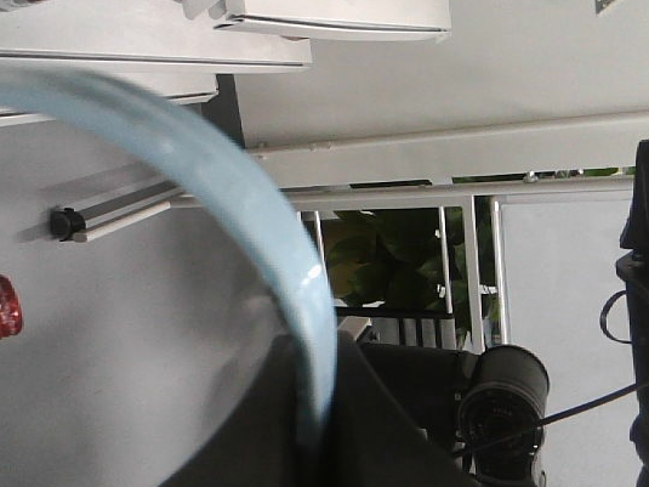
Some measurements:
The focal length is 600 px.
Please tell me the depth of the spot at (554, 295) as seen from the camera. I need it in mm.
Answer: 1169 mm or so.
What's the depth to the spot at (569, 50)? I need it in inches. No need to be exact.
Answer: About 47 in.
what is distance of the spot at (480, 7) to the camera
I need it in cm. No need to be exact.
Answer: 124 cm from the camera.
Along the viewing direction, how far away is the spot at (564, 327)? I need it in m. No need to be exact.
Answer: Looks like 1.18 m.
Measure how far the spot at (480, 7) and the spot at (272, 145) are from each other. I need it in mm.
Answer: It's about 577 mm.
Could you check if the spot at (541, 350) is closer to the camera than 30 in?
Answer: nope
